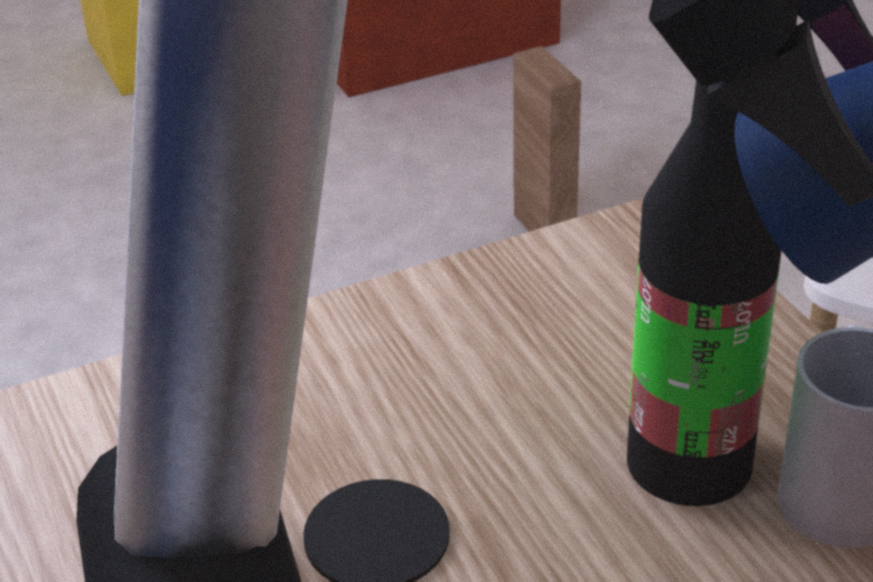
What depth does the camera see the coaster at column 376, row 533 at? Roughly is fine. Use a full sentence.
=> The distance between the lens and the coaster at column 376, row 533 is 86 centimeters.
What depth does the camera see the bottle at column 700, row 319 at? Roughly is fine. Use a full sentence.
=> The distance between the lens and the bottle at column 700, row 319 is 79 centimeters.
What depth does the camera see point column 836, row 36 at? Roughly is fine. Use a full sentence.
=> The distance between the lens and point column 836, row 36 is 60 centimeters.
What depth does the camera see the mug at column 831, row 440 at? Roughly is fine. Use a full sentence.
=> The distance between the lens and the mug at column 831, row 440 is 81 centimeters.
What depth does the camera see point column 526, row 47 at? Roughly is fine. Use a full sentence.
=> The distance between the lens and point column 526, row 47 is 290 centimeters.
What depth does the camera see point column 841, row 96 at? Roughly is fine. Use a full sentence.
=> The distance between the lens and point column 841, row 96 is 57 centimeters.
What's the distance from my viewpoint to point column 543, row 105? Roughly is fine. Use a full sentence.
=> The picture puts point column 543, row 105 at a depth of 224 centimeters.
